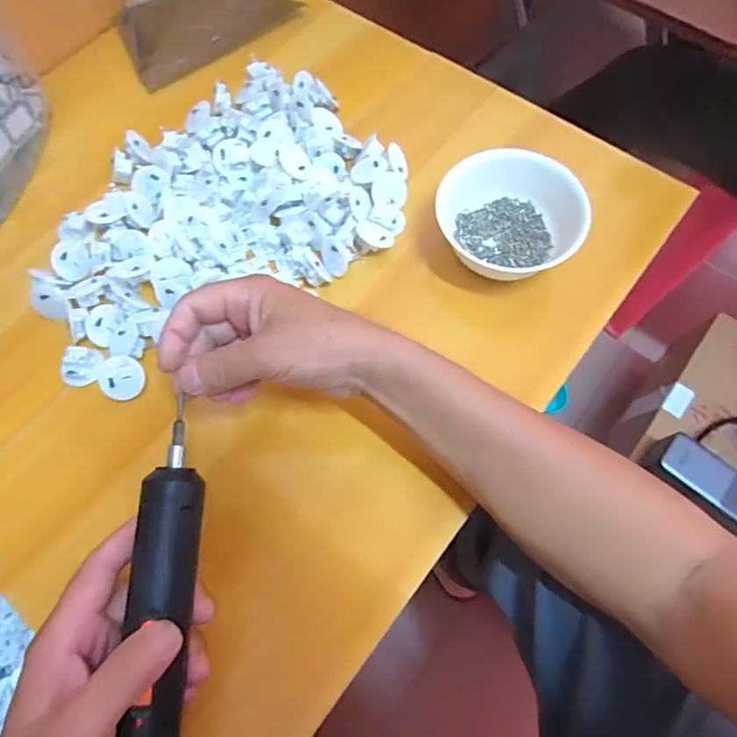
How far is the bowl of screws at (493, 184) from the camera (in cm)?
43.7
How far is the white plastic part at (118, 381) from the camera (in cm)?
40.4
